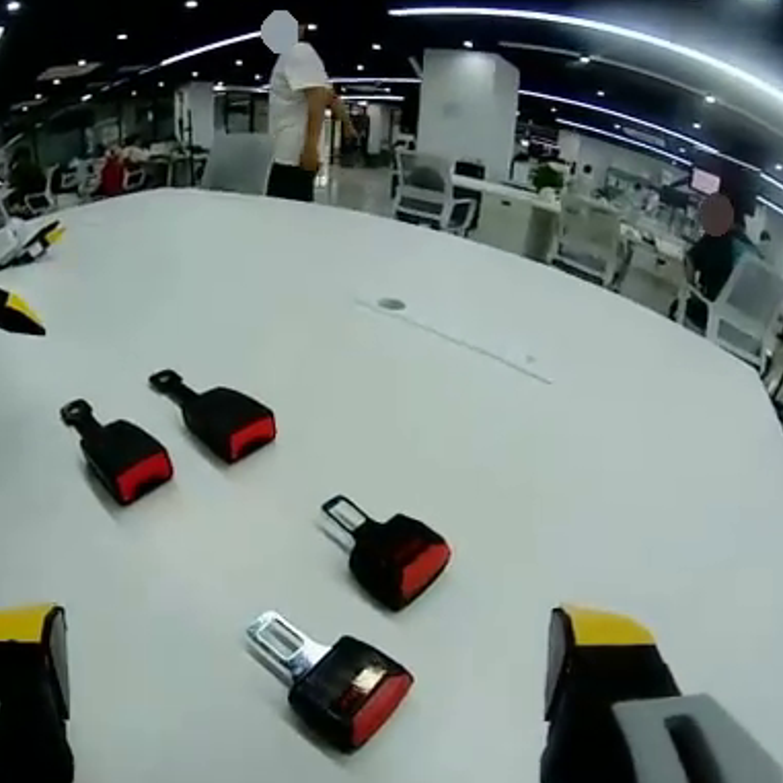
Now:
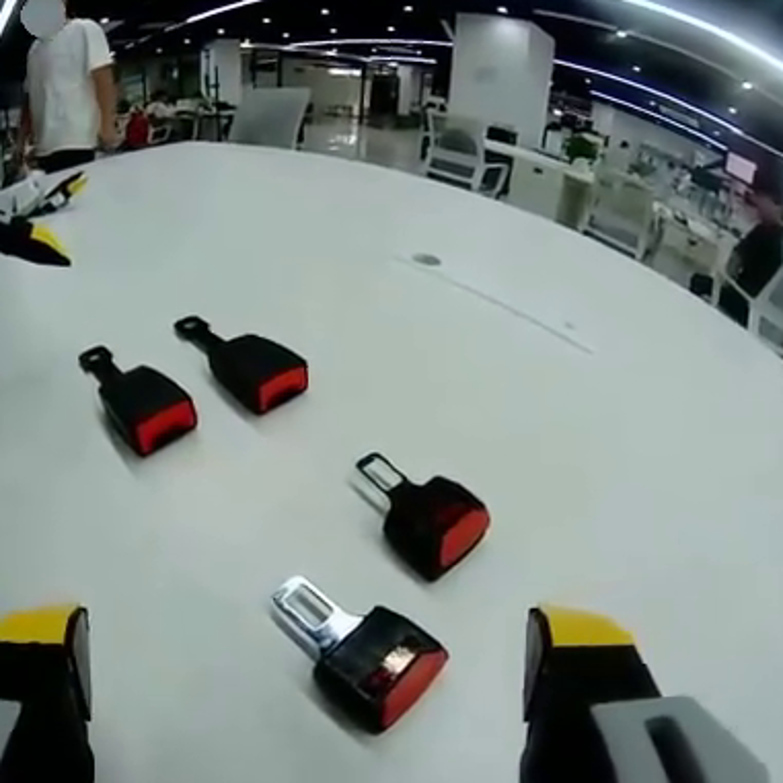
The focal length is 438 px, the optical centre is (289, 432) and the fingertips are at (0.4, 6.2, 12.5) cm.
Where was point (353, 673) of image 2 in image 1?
[324, 697]
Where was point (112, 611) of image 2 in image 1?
[97, 647]
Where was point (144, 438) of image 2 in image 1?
[125, 488]
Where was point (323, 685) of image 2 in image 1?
[298, 709]
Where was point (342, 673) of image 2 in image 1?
[313, 697]
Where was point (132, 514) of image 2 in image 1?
[115, 559]
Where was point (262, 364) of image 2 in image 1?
[232, 415]
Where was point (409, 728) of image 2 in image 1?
[381, 747]
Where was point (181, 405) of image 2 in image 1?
[158, 457]
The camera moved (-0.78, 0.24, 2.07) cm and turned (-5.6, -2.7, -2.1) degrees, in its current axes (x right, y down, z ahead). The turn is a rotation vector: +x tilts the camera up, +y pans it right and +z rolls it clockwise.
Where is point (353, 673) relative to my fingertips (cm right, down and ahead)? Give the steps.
Same point in image 1: (324, 697)
Lens distortion: too large to triangulate
Estimated depth ≈ 16.9 cm
Right of the camera ≈ 2.8 cm
Down from the camera ≈ 10.5 cm
Offset = (right, down, depth) − fingertips = (2.8, 10.5, 16.9) − (0.4, 6.2, 12.5) = (2.4, 4.3, 4.4) cm
Between the fingers? no
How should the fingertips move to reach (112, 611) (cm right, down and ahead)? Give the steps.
Same point in image 1: (97, 647)
Lens distortion: too large to triangulate
Estimated depth ≈ 21.1 cm
Right of the camera ≈ -9.7 cm
Down from the camera ≈ 9.8 cm
Offset = (right, down, depth) − fingertips = (-9.7, 9.8, 21.1) − (0.4, 6.2, 12.5) = (-10.1, 3.6, 8.6) cm
Between the fingers? no
